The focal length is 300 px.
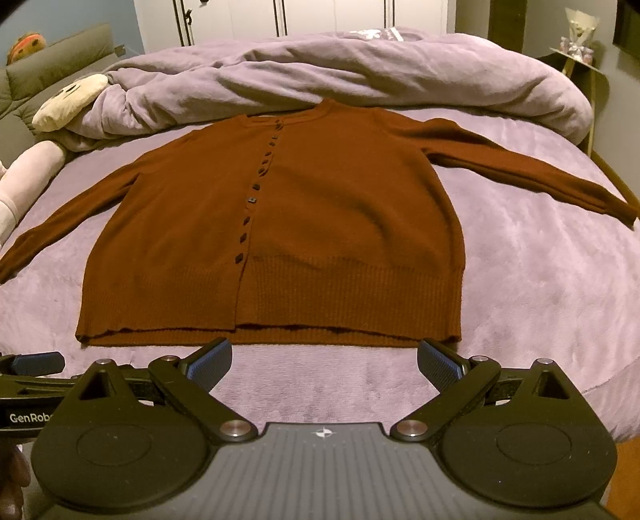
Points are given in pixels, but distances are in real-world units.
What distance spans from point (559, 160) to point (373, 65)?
16.69 inches

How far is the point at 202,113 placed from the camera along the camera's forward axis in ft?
1.960

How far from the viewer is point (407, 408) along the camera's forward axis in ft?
0.710

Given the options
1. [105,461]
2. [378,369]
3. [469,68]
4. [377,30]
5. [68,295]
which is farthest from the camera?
[377,30]

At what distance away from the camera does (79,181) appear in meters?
0.535

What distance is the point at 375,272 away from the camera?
273 millimetres

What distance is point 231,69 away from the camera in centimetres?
57.1

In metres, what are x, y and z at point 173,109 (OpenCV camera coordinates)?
(-0.372, -0.396, 0.587)

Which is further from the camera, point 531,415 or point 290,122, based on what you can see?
point 290,122

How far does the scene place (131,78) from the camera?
0.727 metres

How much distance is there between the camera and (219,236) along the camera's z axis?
1.045 ft

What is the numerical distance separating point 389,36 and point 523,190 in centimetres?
103.1

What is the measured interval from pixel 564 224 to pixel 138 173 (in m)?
0.673

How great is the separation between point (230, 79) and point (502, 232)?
62.9 cm

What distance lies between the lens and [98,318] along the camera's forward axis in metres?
0.269

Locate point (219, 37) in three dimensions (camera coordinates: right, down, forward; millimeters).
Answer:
(-822, -1817, 1690)

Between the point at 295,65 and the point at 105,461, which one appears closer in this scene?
the point at 105,461

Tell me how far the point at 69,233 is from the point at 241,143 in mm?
363

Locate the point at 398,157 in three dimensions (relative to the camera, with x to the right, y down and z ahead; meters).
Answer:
(0.105, -0.161, 0.398)

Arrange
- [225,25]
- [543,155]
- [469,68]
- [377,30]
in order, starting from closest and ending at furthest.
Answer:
[543,155]
[469,68]
[377,30]
[225,25]

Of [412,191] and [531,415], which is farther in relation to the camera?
[412,191]

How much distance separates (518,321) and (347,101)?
20.95 inches

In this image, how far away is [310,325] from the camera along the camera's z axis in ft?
0.826
